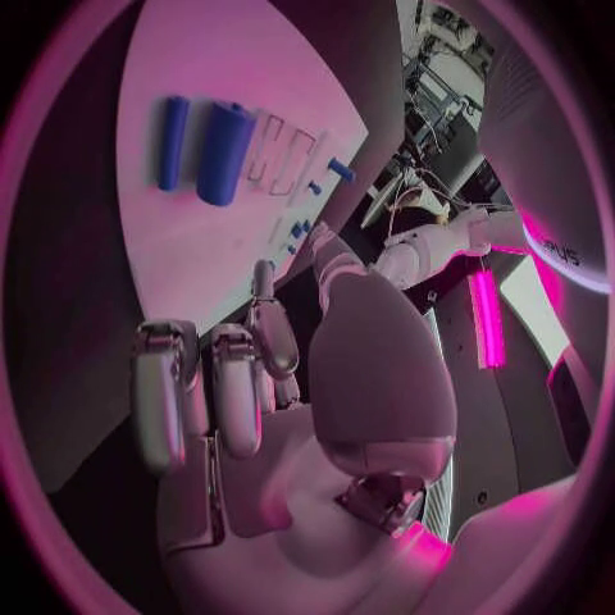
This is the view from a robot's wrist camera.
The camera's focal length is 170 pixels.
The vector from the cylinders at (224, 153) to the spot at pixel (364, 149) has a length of 36.7 cm.
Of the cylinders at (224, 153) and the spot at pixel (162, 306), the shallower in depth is the cylinders at (224, 153).
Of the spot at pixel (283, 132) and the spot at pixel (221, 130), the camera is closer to the spot at pixel (221, 130).
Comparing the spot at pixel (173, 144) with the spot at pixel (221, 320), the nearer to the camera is the spot at pixel (173, 144).
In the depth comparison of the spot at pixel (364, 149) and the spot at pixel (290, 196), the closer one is the spot at pixel (290, 196).
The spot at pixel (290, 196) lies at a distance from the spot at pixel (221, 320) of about 25.2 cm.
